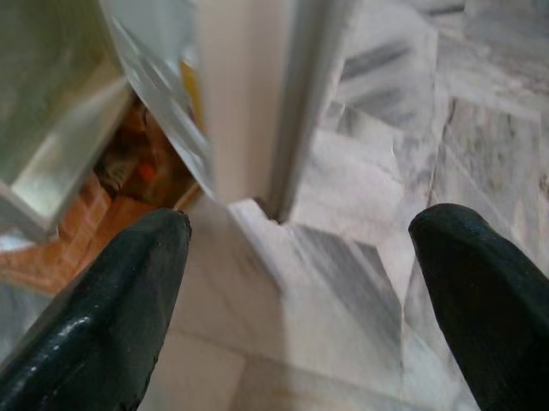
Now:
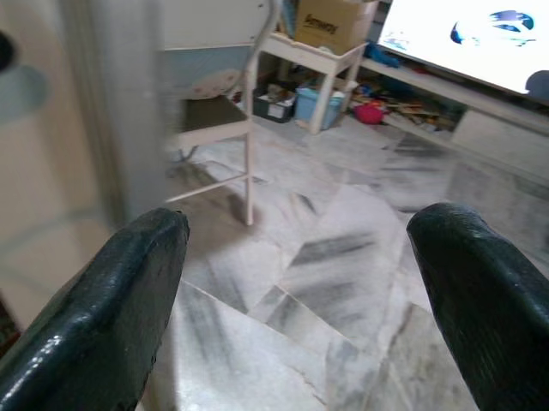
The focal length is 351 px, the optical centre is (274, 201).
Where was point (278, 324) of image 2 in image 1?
[346, 130]
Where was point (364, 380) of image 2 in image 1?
[428, 162]
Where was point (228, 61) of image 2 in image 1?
out of view
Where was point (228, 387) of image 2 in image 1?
[322, 184]
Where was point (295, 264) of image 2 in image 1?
[344, 79]
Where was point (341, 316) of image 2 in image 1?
[397, 116]
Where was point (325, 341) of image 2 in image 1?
[389, 137]
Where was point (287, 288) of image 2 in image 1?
[344, 101]
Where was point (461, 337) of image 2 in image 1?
on the gripper
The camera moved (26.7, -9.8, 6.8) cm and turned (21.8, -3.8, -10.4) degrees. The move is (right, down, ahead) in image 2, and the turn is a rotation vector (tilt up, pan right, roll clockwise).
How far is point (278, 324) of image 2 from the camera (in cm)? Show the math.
In image 1: (346, 130)
Lens distortion: small
Corrected for the turn = (346, 130) rotated by (-21.8, 3.8, 10.4) degrees = (371, 281)
Shift in x = 371 − 278 = 93 px
Pixels from centre = 371 − 274 = 97 px
Depth = (focal length × move right − pixels from centre × move ahead) / shift = (351 × 26.7 − 97 × 6.8) / 93 = (9371.7 − 659.6) / 93 = 8712.1 / 93 = 93.7 cm
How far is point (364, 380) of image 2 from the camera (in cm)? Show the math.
In image 1: (428, 162)
Lens distortion: small
Corrected for the turn = (428, 162) rotated by (-21.8, 3.8, 10.4) degrees = (457, 332)
Shift in x = 457 − 364 = 93 px
Pixels from centre = 457 − 274 = 183 px
Depth = (focal length × move right − pixels from centre × move ahead) / shift = (351 × 26.7 − 183 × 6.8) / 93 = (9371.7 − 1244.4) / 93 = 8127.3 / 93 = 87.4 cm
